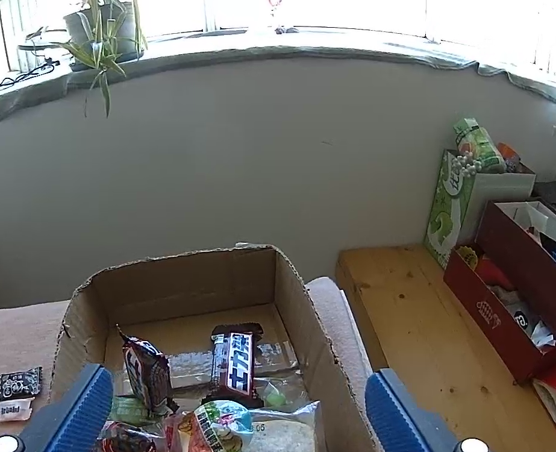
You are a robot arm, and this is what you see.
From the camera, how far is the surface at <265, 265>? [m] 0.309 m.
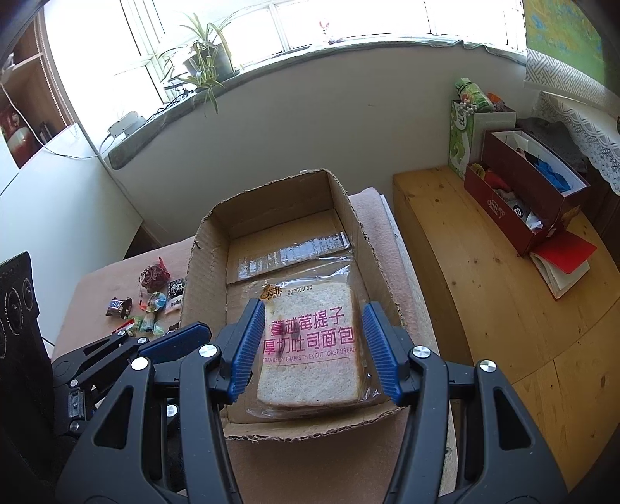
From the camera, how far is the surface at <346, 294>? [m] 0.177 m.
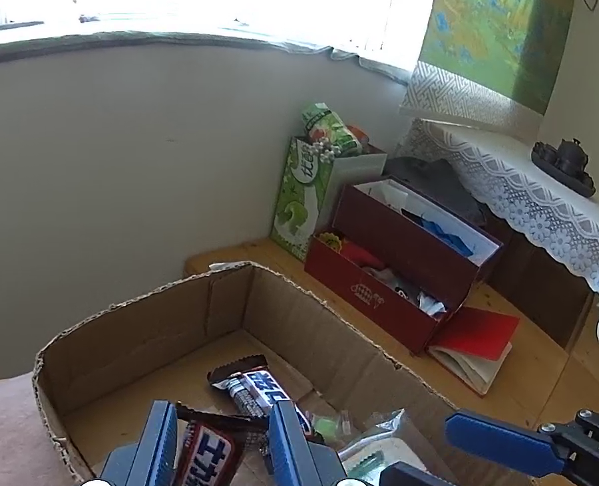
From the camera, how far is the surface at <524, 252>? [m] 1.210 m.
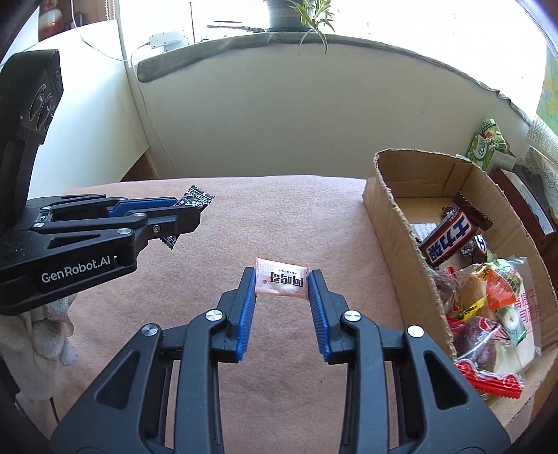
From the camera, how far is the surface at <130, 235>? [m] 0.072 m.
